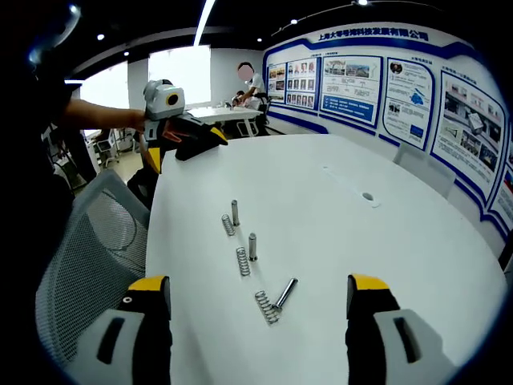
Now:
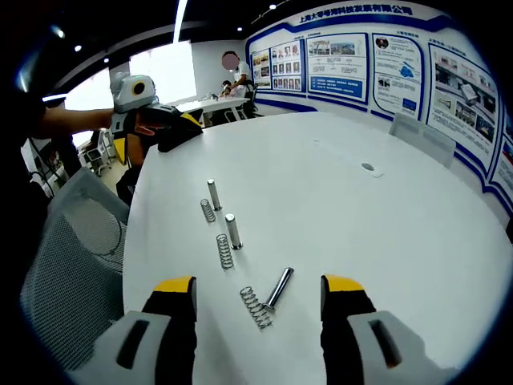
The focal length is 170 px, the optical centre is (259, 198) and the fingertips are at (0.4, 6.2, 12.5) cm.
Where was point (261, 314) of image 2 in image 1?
[271, 312]
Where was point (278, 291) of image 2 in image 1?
[285, 296]
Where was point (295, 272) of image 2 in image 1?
[298, 282]
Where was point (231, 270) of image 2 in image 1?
[247, 277]
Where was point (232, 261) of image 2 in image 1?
[249, 269]
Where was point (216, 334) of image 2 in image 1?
[232, 328]
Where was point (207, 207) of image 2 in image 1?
[227, 222]
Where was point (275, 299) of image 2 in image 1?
[282, 301]
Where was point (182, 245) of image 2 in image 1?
[204, 253]
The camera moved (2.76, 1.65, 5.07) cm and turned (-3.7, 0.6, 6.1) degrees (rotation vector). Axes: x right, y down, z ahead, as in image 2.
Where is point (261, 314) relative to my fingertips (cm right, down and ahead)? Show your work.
Match in image 1: (271, 312)
Lens distortion: too large to triangulate
Estimated depth ~ 15.4 cm
Right of the camera ~ 0.3 cm
Down from the camera ~ 12.6 cm
Offset = (right, down, depth) - fingertips = (0.3, 12.6, 15.4) - (0.4, 6.2, 12.5) = (-0.1, 6.4, 2.9) cm
Between the fingers? no
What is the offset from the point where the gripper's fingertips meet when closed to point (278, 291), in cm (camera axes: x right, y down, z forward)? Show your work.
Match in image 1: (285, 296)
Lens distortion: too large to triangulate
Estimated depth ~ 16.8 cm
Right of the camera ~ 2.1 cm
Down from the camera ~ 10.3 cm
Offset = (right, down, depth) - fingertips = (2.1, 10.3, 16.8) - (0.4, 6.2, 12.5) = (1.7, 4.1, 4.3) cm
Between the fingers? no
